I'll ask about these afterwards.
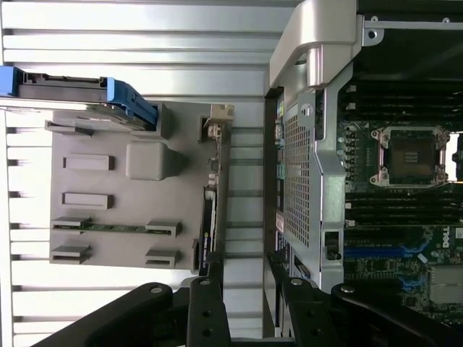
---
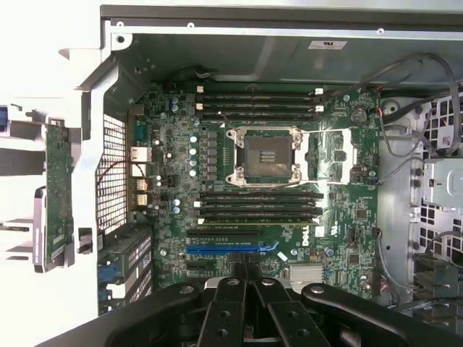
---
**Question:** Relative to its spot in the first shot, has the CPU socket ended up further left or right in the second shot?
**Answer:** Left.

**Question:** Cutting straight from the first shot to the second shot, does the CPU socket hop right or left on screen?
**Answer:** Left.

